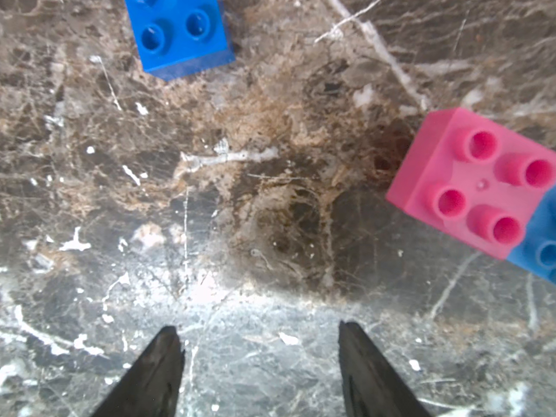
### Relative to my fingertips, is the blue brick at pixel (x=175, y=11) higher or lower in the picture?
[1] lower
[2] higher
2

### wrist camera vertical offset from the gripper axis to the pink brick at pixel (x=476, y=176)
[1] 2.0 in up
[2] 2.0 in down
1

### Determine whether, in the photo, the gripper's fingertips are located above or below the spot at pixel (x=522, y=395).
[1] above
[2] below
1

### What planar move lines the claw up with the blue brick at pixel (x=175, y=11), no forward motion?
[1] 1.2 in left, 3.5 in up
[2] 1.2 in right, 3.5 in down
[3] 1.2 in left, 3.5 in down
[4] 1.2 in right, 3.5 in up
1

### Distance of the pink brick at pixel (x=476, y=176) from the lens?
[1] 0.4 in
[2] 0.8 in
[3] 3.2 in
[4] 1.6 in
3

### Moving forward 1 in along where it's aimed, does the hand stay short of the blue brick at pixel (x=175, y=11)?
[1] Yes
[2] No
1

